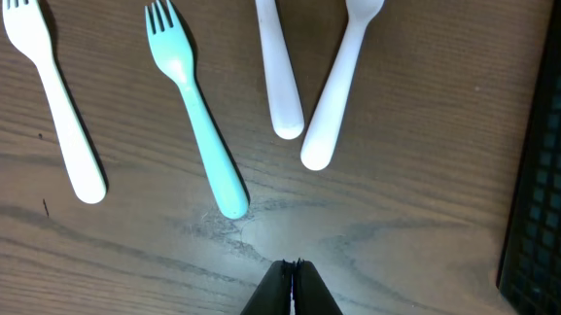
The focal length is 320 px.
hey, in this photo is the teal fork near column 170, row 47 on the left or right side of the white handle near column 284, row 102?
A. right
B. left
B
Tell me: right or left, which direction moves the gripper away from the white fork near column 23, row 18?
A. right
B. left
A
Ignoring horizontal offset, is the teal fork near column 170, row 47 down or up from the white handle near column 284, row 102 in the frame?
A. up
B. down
A
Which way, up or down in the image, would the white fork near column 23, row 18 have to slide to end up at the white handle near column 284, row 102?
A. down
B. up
A
